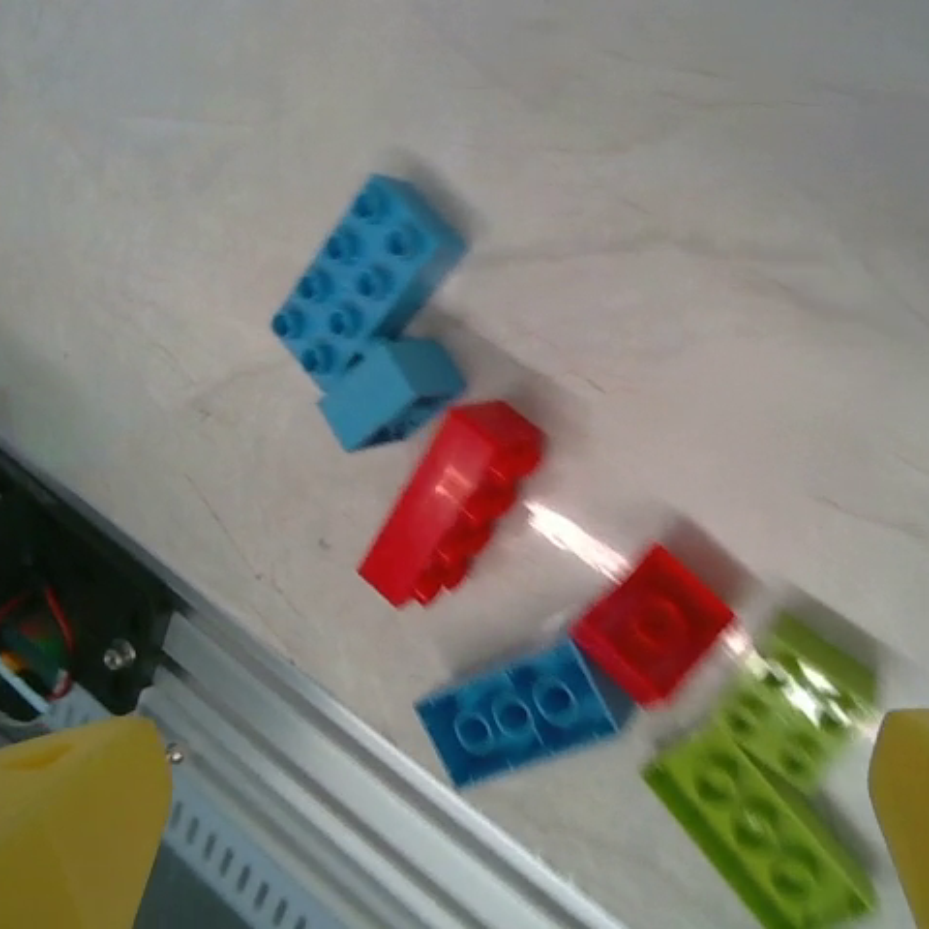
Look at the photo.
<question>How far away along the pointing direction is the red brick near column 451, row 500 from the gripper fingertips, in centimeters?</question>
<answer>12.2 centimeters or so.</answer>
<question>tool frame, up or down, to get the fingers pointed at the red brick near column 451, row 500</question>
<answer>Move the gripper down.</answer>
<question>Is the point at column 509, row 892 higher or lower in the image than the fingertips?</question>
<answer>In the image, the point at column 509, row 892 appears lower than the fingertips.</answer>
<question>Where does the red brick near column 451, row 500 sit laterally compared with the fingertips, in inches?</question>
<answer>From here, 0.7 inches left.</answer>
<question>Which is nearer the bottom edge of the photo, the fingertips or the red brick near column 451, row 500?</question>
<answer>The fingertips are nearer the bottom of the photo than the red brick near column 451, row 500.</answer>
